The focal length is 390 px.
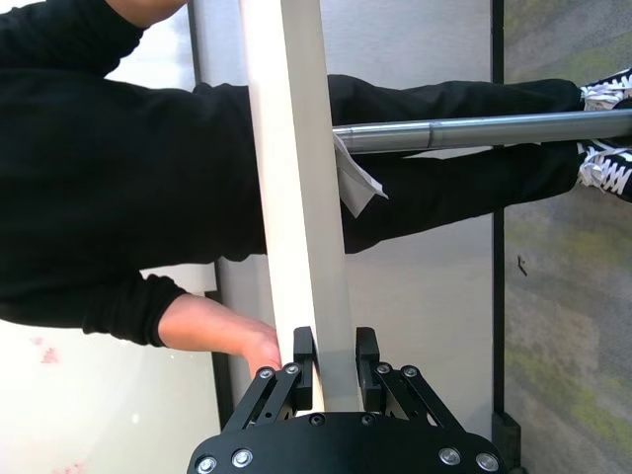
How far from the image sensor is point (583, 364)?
0.985 metres

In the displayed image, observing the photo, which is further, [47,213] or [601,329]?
[601,329]

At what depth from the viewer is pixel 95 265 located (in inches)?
23.85

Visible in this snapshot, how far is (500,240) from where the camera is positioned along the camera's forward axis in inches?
49.64

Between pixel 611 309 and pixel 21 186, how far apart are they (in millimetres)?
1181

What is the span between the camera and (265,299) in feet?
4.292

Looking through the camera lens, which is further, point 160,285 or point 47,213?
point 160,285

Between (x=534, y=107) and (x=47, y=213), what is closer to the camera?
(x=47, y=213)

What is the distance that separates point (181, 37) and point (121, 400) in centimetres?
116.1

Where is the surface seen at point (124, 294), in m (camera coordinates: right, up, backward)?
(-0.298, -0.086, -0.617)

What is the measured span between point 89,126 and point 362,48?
3.126 ft

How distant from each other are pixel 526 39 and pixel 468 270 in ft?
2.492

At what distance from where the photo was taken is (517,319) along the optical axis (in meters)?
1.214

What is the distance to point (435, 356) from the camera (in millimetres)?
1460

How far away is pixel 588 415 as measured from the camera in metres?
0.988

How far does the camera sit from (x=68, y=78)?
0.570 meters

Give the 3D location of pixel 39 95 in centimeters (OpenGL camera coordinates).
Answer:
(-38.9, 20.9, -54.9)
